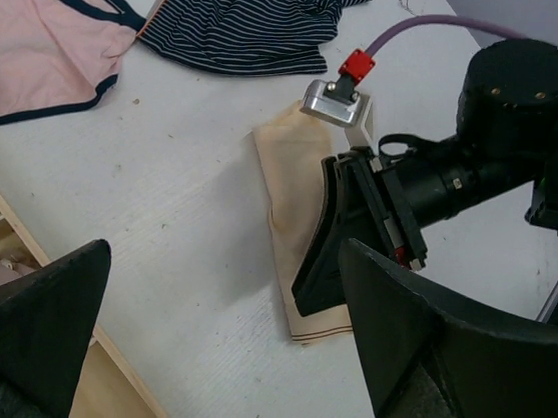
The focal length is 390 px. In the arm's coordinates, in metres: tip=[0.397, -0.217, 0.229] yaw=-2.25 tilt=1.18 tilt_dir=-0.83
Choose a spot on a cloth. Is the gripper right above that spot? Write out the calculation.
Cloth: pixel (293, 143)
Spot straight below the gripper: (151, 281)
Error right in the image: about 0.132 m
Error up in the image: about 0.142 m
Image right, in the arm's axes = (cos(yaw), sin(yaw)) = (cos(-2.25), sin(-2.25)) = (-0.628, -0.778)
Image up, in the arm's axes = (-sin(yaw), cos(yaw)) = (0.778, -0.628)
Move = error right * image right + error up * image up = 0.132 * (-0.628, -0.778) + 0.142 * (0.778, -0.628) = (0.028, -0.192) m
Target = tip + move = (0.397, -0.217) + (0.028, -0.192) = (0.425, -0.409) m
Distance to move = sqrt(0.028^2 + (-0.192)^2) = 0.194 m
Lined up (within 0.02 m)? 0.194 >= 0.02, so no
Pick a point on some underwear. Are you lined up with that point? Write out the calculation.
Underwear: pixel (21, 27)
Spot straight below the gripper: (151, 281)
Error right in the image: about -0.136 m
Error up in the image: about 0.224 m
Image right, in the arm's axes = (cos(yaw), sin(yaw)) = (cos(-2.25), sin(-2.25)) = (-0.628, -0.778)
Image up, in the arm's axes = (-sin(yaw), cos(yaw)) = (0.778, -0.628)
Move = error right * image right + error up * image up = -0.136 * (-0.628, -0.778) + 0.224 * (0.778, -0.628) = (0.260, -0.035) m
Target = tip + move = (0.397, -0.217) + (0.260, -0.035) = (0.657, -0.252) m
Distance to move = sqrt(0.260^2 + (-0.035)^2) = 0.262 m
Lined up (within 0.02 m)? 0.262 >= 0.02, so no
